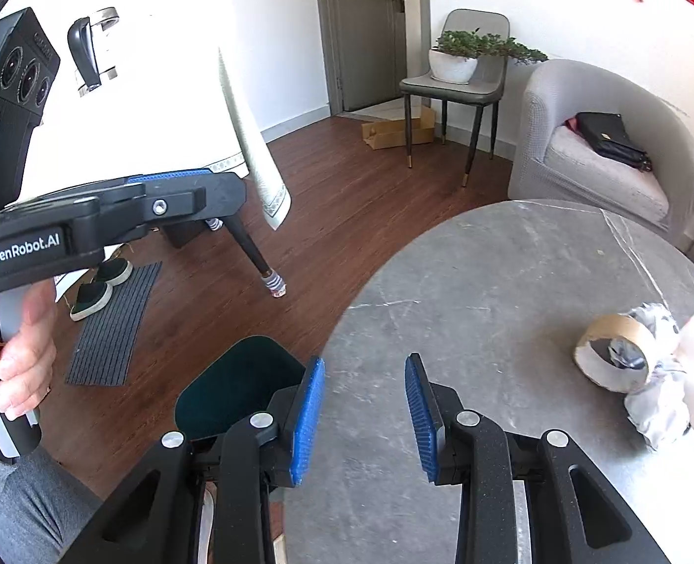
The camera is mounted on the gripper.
closest between the dark teal bin at pixel <237, 384> and the empty cardboard tape roll at pixel <611, 354>	the empty cardboard tape roll
closest between the surface at <427, 160> and the surface at <150, 386>	the surface at <150, 386>
closest between the surface at <212, 106> and the surface at <274, 35>	the surface at <212, 106>
closest between the surface at <296, 227> and the surface at <250, 141>	the surface at <250, 141>
camera-to-surface at <241, 97> distance	46.5 cm
the dark teal bin at pixel <237, 384>–the empty cardboard tape roll at pixel <611, 354> distance	54.6 cm
